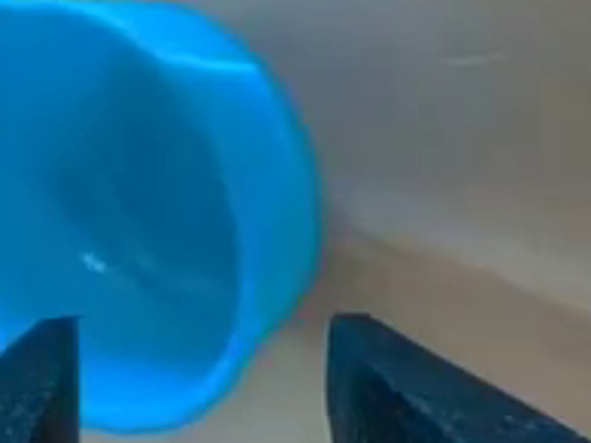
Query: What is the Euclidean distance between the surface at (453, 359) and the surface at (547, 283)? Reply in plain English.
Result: A straight line from the surface at (453, 359) to the surface at (547, 283) would be 0.7 inches long.
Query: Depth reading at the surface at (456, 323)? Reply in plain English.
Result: The surface at (456, 323) sits 5.8 inches from the camera.
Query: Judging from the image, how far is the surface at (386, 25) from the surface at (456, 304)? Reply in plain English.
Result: The vector from the surface at (386, 25) to the surface at (456, 304) has a length of 1.6 inches.
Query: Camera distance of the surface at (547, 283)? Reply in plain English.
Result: Along the camera's viewing axis, the surface at (547, 283) is 5.6 inches out.
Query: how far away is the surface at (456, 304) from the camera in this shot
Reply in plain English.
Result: From where the picture was taken, the surface at (456, 304) is about 5.8 inches away.
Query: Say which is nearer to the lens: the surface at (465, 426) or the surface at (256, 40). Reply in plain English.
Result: Between the surface at (465, 426) and the surface at (256, 40), the one closer to the camera is the surface at (465, 426).
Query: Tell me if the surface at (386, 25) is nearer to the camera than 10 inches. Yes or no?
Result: Yes
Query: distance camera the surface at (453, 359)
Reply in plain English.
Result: The surface at (453, 359) lies at roughly 5.9 inches from the camera.
